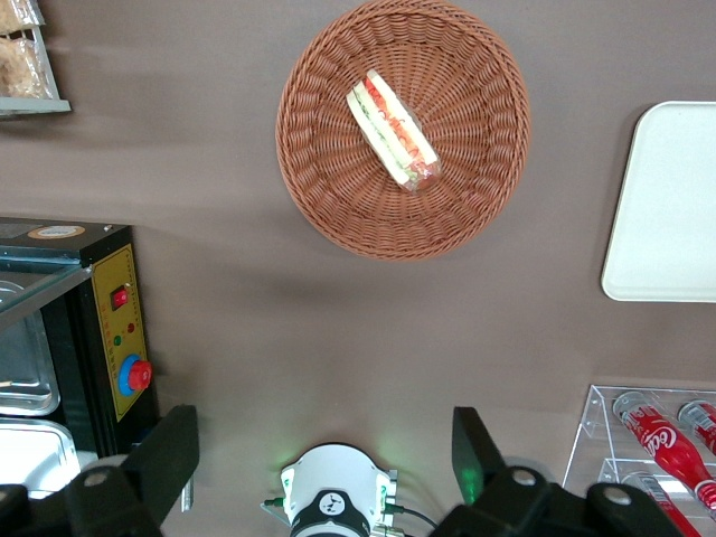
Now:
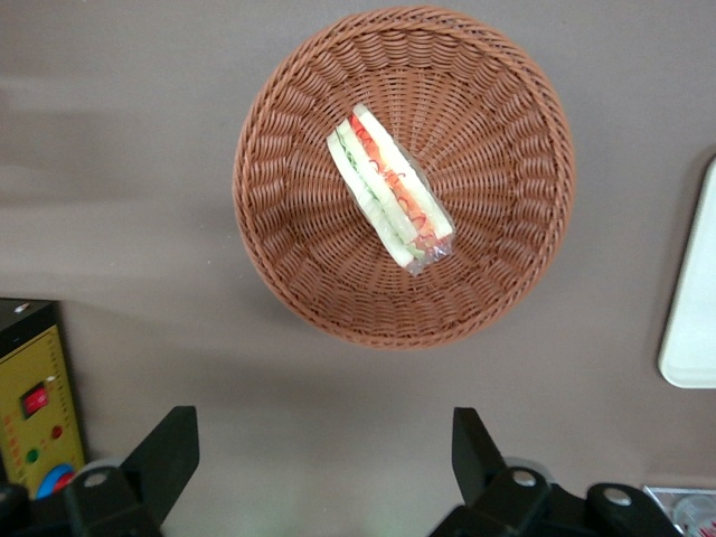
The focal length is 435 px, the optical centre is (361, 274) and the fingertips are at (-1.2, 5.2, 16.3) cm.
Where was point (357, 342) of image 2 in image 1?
[365, 254]
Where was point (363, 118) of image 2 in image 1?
[374, 79]
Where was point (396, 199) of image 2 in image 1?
[397, 138]
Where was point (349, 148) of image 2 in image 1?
[363, 102]
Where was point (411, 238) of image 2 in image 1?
[408, 163]
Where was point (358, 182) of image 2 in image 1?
[370, 127]
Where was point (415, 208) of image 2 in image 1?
[411, 143]
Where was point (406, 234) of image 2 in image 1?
[404, 161]
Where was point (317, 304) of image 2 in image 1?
[336, 225]
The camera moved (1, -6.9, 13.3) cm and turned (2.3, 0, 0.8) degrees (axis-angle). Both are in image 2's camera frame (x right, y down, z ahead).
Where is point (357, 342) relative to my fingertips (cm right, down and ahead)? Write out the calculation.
Same point in image 1: (365, 254)
Lens distortion: small
Without the rotation = (365, 254) rotated by (-2.3, 0, -0.8) degrees = (365, 271)
Parallax in y = 271 - 342 = -71 px
Pixels from centre = 271 - 274 = -3 px
Depth = (focal length · move down - pixels from centre · move ahead) / parallax = (435 · (-6.9) - (-3) · 13.3) / (-71) = (-3001.5 - (-39.9)) / (-71) = -2961.6 / (-71) = 41.7 cm
Right of the camera = (x - centre x) · depth / focal length = (357 - 361) · 41.7 / 435 = -0.4 cm
Down from the camera = (y - centre y) · depth / focal length = (342 - 274) · 41.7 / 435 = 6.5 cm
From the fingertips = (right, down, depth) - fingertips = (-0.4, 6.5, 41.7) - (-1.2, 5.2, 16.3) = (0.8, 1.3, 25.4) cm
If I closed now, would that point be between the fingertips? no
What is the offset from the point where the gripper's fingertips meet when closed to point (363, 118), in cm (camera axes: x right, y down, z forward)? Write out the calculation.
Same point in image 1: (374, 79)
Lens distortion: small
Without the rotation = (374, 79) rotated by (-2.3, 0, -0.8) degrees = (371, 99)
Parallax in y = 99 - 118 = -19 px
Pixels from centre = 99 - 274 = -175 px
Depth = (focal length · move down - pixels from centre · move ahead) / parallax = (435 · (-6.9) - (-175) · 13.3) / (-19) = (-3001.5 - (-2327.5)) / (-19) = -674 / (-19) = 35.5 cm
Right of the camera = (x - centre x) · depth / focal length = (363 - 361) · 35.5 / 435 = 0.2 cm
Down from the camera = (y - centre y) · depth / focal length = (118 - 274) · 35.5 / 435 = -12.7 cm
From the fingertips = (right, down, depth) - fingertips = (0.2, -12.7, 35.5) - (-1.2, 5.2, 16.3) = (1.4, -17.9, 19.2) cm
If I closed now, would that point be between the fingertips? no
